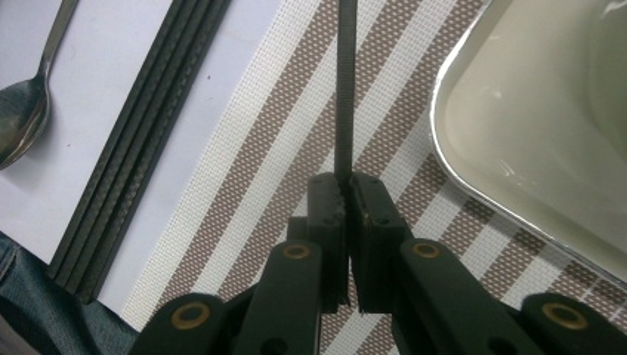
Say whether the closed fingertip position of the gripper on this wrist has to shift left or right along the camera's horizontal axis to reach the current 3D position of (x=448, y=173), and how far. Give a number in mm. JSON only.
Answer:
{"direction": "right", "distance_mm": 37}

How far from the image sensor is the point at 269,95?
134 mm

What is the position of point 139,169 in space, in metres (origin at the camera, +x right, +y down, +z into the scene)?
(-0.080, -0.004, 0.147)

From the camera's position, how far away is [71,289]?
0.159 m

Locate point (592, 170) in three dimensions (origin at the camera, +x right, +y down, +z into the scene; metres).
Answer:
(0.102, -0.003, 0.117)

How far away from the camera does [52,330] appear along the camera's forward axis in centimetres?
23.3

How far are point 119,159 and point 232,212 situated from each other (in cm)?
5.9

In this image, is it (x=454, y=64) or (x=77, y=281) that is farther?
(x=77, y=281)

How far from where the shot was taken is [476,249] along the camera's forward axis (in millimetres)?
128

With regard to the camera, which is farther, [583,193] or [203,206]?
[203,206]

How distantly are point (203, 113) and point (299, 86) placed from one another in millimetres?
44

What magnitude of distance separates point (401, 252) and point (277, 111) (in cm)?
8.5

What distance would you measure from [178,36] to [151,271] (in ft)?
0.360

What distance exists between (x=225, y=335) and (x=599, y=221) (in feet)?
0.450

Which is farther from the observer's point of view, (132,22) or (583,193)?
(132,22)

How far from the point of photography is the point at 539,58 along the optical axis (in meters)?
0.115

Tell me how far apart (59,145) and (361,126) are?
0.146m

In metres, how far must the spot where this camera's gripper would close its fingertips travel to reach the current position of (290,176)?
0.032

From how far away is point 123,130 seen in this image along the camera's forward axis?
0.146 m

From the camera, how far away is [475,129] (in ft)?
0.397

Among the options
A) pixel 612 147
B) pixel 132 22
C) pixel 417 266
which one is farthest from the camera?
pixel 132 22

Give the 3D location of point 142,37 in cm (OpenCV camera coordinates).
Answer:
(-7.5, -6.2, 14.1)

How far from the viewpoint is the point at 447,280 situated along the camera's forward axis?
2.37 inches

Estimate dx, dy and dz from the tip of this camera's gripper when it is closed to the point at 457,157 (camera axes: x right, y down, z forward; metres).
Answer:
(0.046, -0.015, 0.011)

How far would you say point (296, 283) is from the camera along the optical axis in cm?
6.0

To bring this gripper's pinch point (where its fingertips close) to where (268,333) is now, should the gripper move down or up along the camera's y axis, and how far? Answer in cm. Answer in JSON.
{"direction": "down", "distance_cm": 1.7}

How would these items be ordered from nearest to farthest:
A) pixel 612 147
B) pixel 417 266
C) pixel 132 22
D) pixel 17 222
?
pixel 417 266
pixel 612 147
pixel 132 22
pixel 17 222
